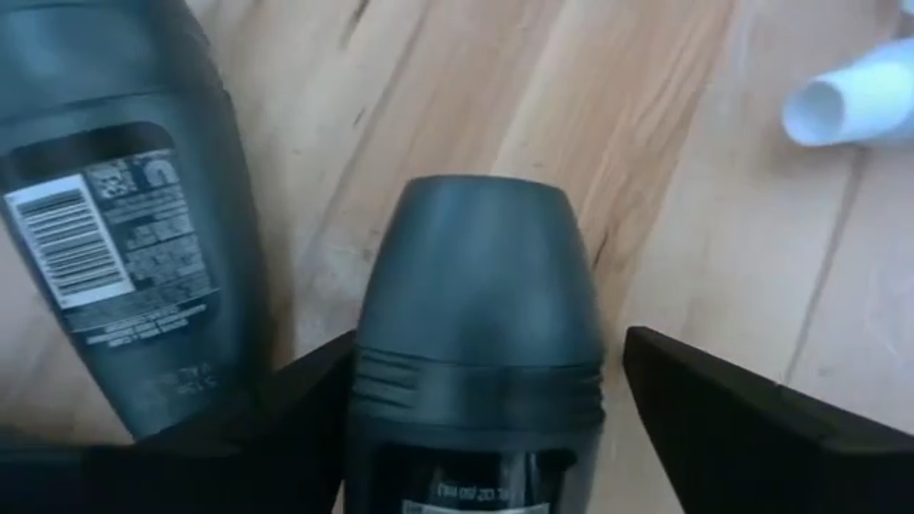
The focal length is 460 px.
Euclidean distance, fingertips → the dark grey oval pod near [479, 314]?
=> Approximately 0.036 metres
